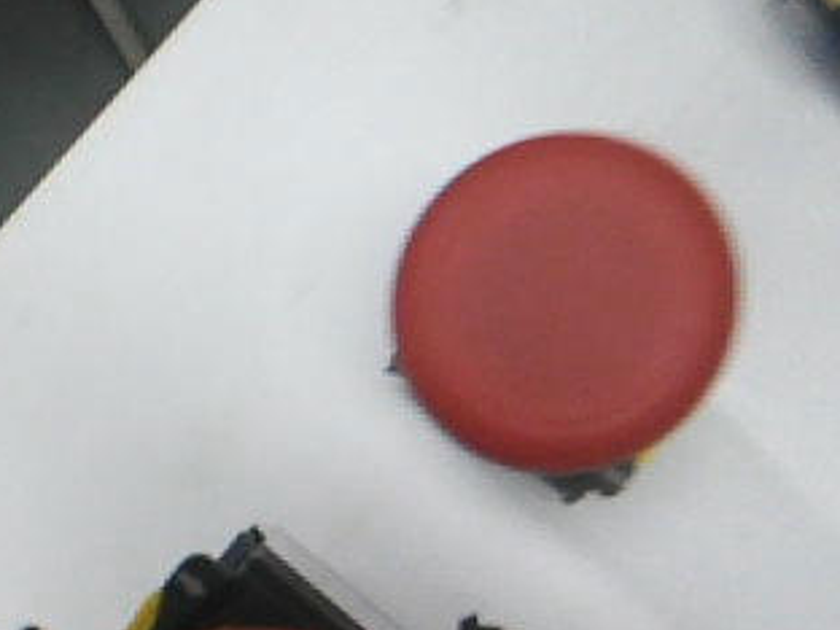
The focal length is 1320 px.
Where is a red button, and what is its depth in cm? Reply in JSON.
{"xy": [564, 294], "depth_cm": 14.8}
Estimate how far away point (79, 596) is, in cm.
23.2
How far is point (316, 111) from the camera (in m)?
0.231
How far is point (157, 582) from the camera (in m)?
0.231
